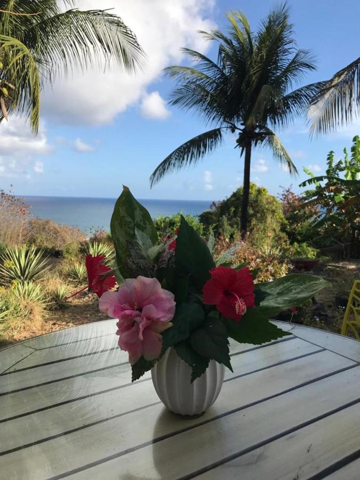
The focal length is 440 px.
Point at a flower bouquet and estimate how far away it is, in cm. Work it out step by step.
Location: (189, 302)
Edge pixels: (117, 260), (265, 342)
Apparent size = √((265 - 117)² + (342 - 260)²) = 169 px
Real size ≈ 27.3 cm
Distance from the camera = focal length · real size / apparent size = 440 · 27.3 / 169 = 71.1 cm
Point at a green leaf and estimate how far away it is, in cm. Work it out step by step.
Location: (130, 228)
Edge pixels: (126, 278), (128, 188)
Apparent size = √((128 - 126)² + (278 - 188)²) = 90 px
Real size ≈ 16.0 cm
Distance from the camera = focal length · real size / apparent size = 440 · 16.0 / 90 = 78.2 cm
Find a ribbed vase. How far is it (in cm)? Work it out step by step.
Location: (182, 385)
Edge pixels: (151, 373), (217, 395)
Apparent size = √((217 - 151)² + (395 - 373)²) = 70 px
Real size ≈ 12.2 cm
Distance from the camera = focal length · real size / apparent size = 440 · 12.2 / 70 = 76.7 cm
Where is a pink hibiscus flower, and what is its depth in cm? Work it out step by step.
Location: (140, 316)
Edge pixels: (136, 278), (146, 359)
Apparent size = √((146 - 136)² + (359 - 278)²) = 82 px
Real size ≈ 12.3 cm
Distance from the camera = focal length · real size / apparent size = 440 · 12.3 / 82 = 66.0 cm
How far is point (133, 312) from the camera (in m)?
0.653
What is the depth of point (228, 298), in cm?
67.1
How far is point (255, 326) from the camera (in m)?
0.699
